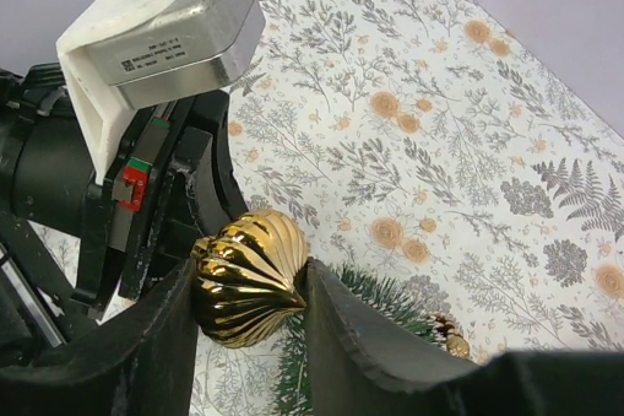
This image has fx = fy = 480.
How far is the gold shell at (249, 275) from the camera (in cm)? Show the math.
True span ≈ 3.8 cm
Endpoints: (248, 214), (251, 344)
Span in the image = √((251 − 248)² + (344 − 214)²) = 130 px
Depth = focal length × true span ÷ span in the image = 480 × 3.8 ÷ 130 = 14.0 cm
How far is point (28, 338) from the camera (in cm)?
42.1
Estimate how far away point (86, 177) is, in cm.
18.1
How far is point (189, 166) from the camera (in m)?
0.167
